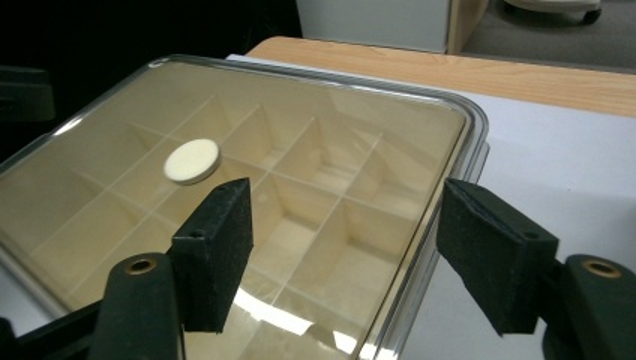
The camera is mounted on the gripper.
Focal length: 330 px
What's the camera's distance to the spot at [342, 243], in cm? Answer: 21.9 centimetres
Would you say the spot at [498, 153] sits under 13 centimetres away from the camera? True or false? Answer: false
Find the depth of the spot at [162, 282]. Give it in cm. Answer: 6.2 centimetres
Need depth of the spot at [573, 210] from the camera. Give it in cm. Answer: 21.6 centimetres
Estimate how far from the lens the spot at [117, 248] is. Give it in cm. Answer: 20.5 centimetres
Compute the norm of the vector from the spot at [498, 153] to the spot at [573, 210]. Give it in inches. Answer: 2.6 inches
